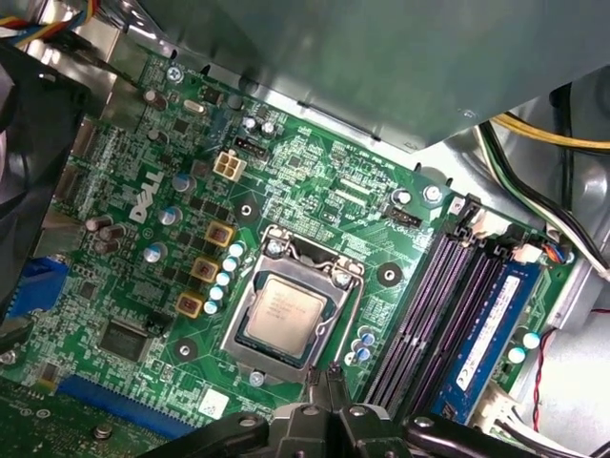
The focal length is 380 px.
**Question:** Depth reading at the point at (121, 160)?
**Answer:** approx. 17.9 centimeters

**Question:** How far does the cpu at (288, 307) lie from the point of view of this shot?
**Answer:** approx. 17.7 centimeters

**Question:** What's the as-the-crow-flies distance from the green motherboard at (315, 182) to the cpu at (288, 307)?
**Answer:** approx. 6.0 centimeters

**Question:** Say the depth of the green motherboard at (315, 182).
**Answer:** approx. 18.0 centimeters

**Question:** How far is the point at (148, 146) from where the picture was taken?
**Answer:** approx. 17.9 centimeters

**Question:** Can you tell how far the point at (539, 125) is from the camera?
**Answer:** approx. 18.7 centimeters

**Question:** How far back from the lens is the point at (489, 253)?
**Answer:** approx. 17.3 centimeters

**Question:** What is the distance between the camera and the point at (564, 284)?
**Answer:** approx. 18.4 centimeters

